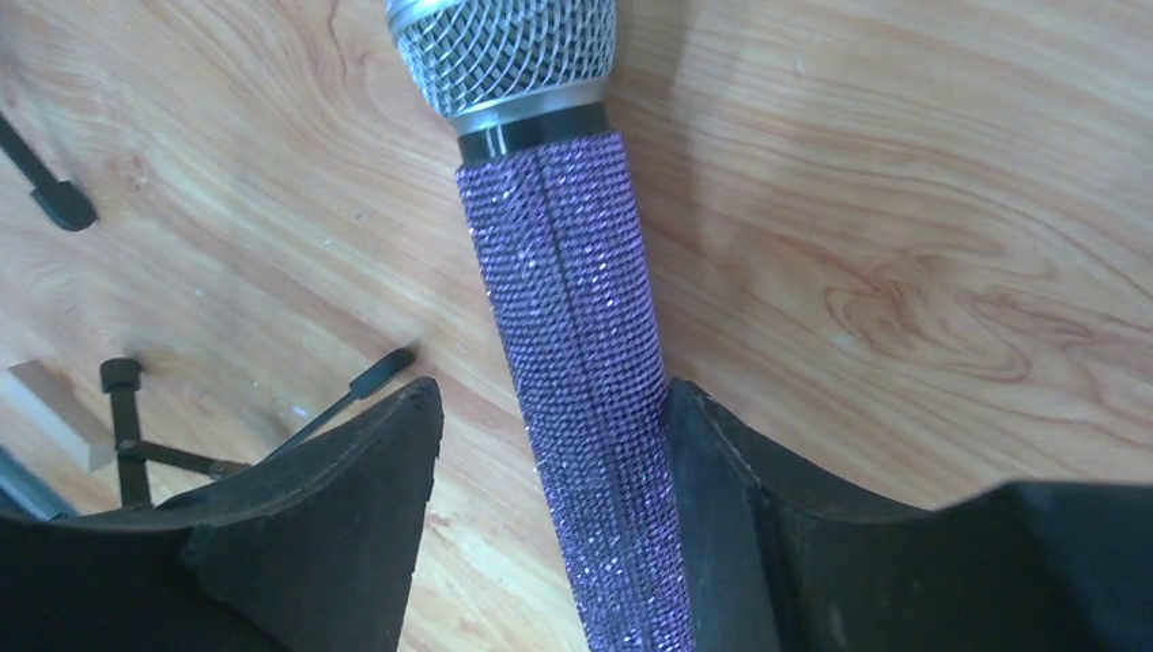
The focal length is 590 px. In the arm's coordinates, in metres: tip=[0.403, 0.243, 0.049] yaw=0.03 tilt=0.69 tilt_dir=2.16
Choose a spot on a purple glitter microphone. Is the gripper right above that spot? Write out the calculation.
Purple glitter microphone: pixel (506, 57)
Where the gripper would land: (547, 393)
Offset right in the picture ≈ 0.001 m
Offset up in the picture ≈ 0.077 m
Picture right, in the arm's axes = (cos(yaw), sin(yaw)) = (cos(0.03), sin(0.03)) = (1.000, 0.030)
Picture up, in the arm's axes = (-sin(yaw), cos(yaw)) = (-0.030, 1.000)
Move = offset right * picture right + offset up * picture up = 0.001 * (1.000, 0.030) + 0.077 * (-0.030, 1.000) = (-0.001, 0.077) m
Target = tip + move = (0.403, 0.243) + (-0.001, 0.077) = (0.402, 0.320) m
Length of the move = sqrt((-0.001)^2 + 0.077^2) = 0.077 m
Lined up (within 0.02 m)? 0.077 >= 0.02, so no
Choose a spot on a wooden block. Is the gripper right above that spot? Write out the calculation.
Wooden block: pixel (41, 397)
Where the gripper would land: (547, 393)
Offset right in the picture ≈ -0.344 m
Offset up in the picture ≈ -0.077 m
Picture right, in the arm's axes = (cos(yaw), sin(yaw)) = (cos(0.03), sin(0.03)) = (1.000, 0.030)
Picture up, in the arm's axes = (-sin(yaw), cos(yaw)) = (-0.030, 1.000)
Move = offset right * picture right + offset up * picture up = -0.344 * (1.000, 0.030) + (-0.077) * (-0.030, 1.000) = (-0.342, -0.087) m
Target = tip + move = (0.403, 0.243) + (-0.342, -0.087) = (0.061, 0.156) m
Length of the move = sqrt((-0.342)^2 + (-0.087)^2) = 0.353 m
Lined up (within 0.02 m)? 0.353 >= 0.02, so no
